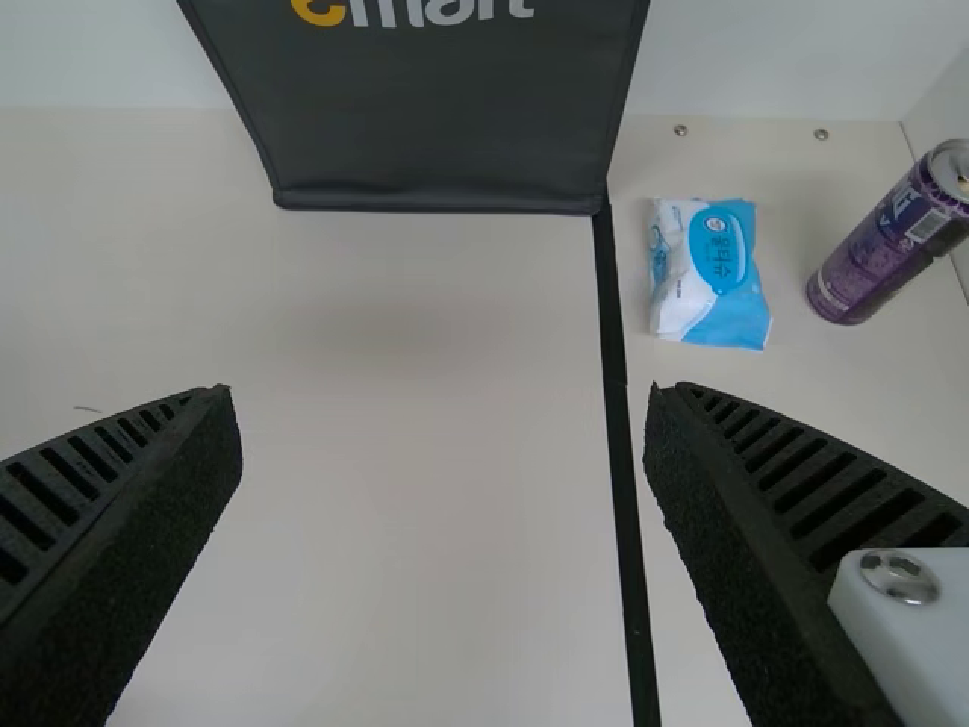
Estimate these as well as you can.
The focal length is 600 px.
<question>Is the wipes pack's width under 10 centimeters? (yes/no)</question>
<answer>yes</answer>
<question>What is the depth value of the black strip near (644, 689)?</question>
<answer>~38.2 centimeters</answer>
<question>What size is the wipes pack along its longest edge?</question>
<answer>~11.8 centimeters</answer>
